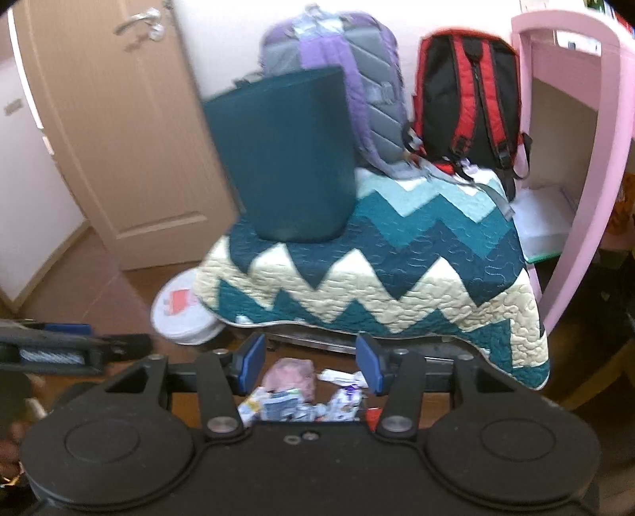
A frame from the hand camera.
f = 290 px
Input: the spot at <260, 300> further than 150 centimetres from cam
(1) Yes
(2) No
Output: (2) No
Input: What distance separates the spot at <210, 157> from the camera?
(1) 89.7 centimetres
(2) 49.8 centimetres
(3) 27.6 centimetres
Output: (1) 89.7 centimetres
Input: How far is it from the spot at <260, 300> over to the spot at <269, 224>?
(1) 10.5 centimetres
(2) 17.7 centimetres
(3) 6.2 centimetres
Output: (2) 17.7 centimetres
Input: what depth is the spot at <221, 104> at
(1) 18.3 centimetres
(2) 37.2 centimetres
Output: (2) 37.2 centimetres
